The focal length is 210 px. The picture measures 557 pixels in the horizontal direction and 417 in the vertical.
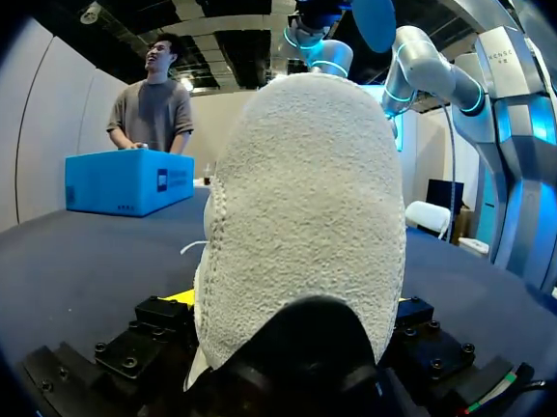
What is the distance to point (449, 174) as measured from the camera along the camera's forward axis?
2.11 m

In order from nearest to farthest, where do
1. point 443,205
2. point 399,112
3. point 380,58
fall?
point 399,112 → point 443,205 → point 380,58

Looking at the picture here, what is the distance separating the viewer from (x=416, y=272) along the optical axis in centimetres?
20.4

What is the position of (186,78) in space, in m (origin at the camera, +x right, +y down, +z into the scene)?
(-2.635, -3.676, 4.514)

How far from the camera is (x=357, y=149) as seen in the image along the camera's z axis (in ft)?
0.19

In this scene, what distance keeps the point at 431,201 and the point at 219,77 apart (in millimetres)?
5665

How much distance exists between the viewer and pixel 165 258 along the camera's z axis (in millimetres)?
207

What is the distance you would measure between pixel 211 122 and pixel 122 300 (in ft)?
8.63

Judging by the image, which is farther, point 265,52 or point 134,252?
point 265,52

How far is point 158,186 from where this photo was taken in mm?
428

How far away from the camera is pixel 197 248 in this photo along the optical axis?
9.82 inches

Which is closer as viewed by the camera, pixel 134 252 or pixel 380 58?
pixel 134 252

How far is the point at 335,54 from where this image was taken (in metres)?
0.40

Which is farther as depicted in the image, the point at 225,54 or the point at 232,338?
the point at 225,54

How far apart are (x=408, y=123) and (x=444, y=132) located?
79.3cm

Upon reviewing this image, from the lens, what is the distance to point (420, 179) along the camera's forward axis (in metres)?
2.16

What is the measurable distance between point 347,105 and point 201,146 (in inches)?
104.74

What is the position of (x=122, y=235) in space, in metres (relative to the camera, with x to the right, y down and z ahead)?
(-0.246, 0.041, 0.250)

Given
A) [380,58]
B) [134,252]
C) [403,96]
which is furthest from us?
[380,58]

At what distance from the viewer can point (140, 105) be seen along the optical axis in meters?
0.78

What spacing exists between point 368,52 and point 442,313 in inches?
206.02

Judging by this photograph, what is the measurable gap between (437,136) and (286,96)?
3186 mm

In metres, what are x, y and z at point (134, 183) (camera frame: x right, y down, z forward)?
(-0.294, -0.051, 0.340)
